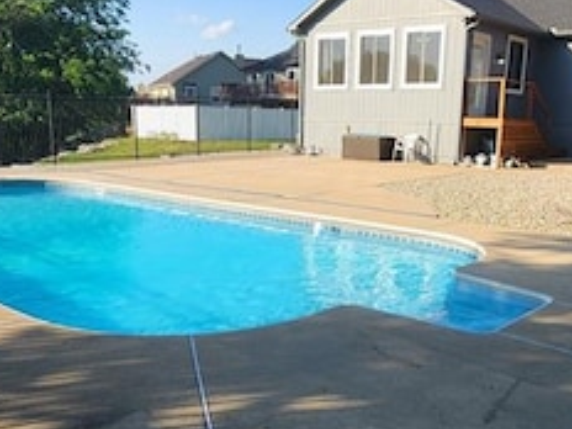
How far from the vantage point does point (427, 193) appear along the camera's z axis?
11250 mm

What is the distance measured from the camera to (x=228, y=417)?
10.0ft

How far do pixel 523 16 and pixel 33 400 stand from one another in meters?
19.3

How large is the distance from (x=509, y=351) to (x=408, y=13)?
1449 centimetres

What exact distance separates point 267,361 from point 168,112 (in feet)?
98.1

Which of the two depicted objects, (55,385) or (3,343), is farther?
(3,343)

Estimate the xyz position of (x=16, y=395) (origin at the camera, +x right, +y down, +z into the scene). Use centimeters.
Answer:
(-137, 94, 332)

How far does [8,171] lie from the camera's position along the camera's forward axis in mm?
15158

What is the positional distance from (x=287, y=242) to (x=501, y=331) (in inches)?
200

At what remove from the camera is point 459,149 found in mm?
16450

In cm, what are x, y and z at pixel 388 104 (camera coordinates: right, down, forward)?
(285, -295, 1772)

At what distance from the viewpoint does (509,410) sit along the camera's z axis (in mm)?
3100

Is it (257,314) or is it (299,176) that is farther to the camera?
(299,176)

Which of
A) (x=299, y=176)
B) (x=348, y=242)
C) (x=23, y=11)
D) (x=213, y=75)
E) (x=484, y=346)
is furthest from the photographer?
(x=213, y=75)

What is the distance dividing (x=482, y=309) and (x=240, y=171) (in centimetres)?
1052

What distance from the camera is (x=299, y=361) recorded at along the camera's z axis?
12.2 feet

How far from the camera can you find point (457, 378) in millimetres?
3496

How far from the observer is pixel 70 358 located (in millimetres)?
3783

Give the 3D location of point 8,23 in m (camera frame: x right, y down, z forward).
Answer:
(-10.87, -7.46, 26.78)

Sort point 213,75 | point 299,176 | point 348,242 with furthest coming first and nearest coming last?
point 213,75 > point 299,176 > point 348,242

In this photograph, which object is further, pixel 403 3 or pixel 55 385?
pixel 403 3

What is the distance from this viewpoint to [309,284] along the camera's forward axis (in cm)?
748

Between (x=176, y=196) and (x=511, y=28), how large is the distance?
10.4 m
